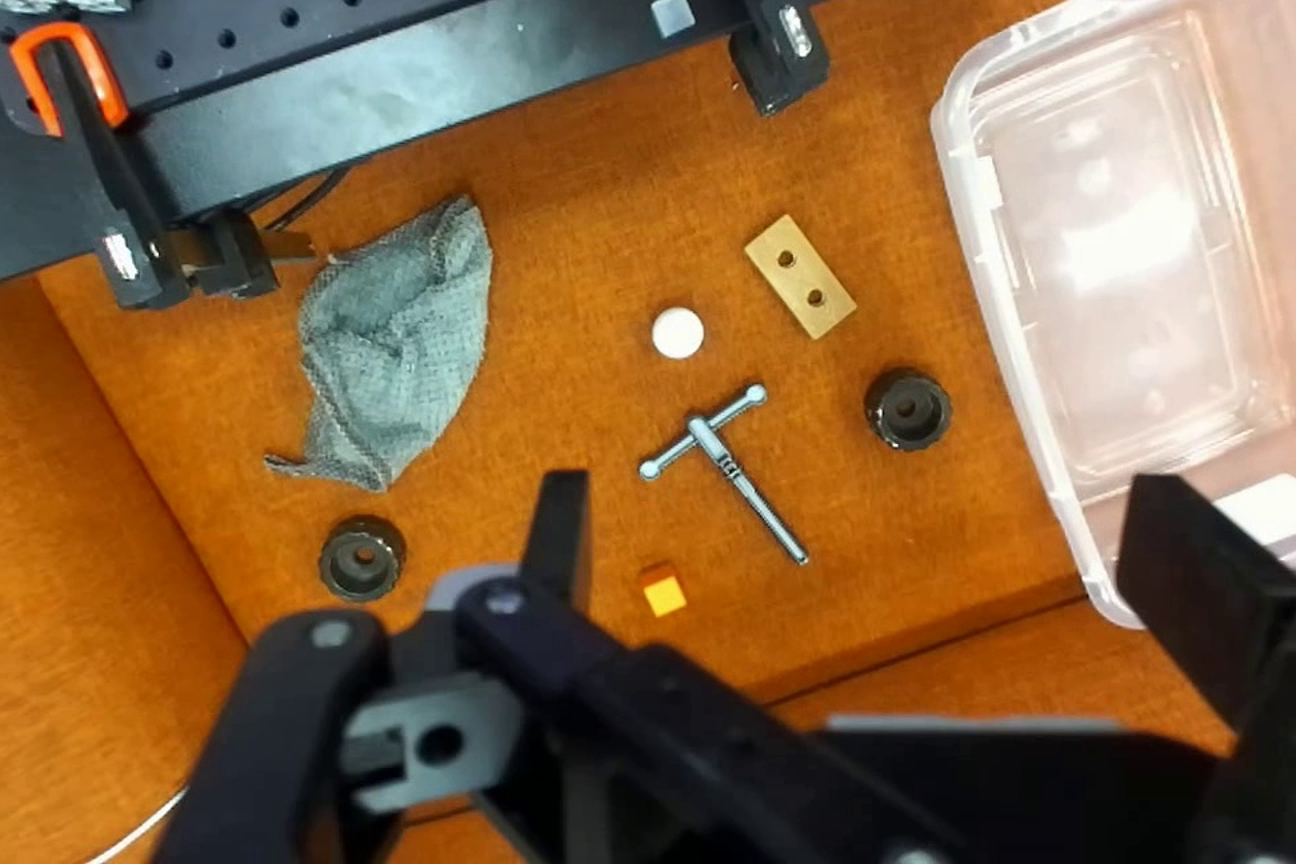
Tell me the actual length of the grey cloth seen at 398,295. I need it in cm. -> 20.0
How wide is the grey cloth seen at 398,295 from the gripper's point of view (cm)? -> 12.7
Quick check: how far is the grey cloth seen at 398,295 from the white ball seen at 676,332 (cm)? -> 19.4
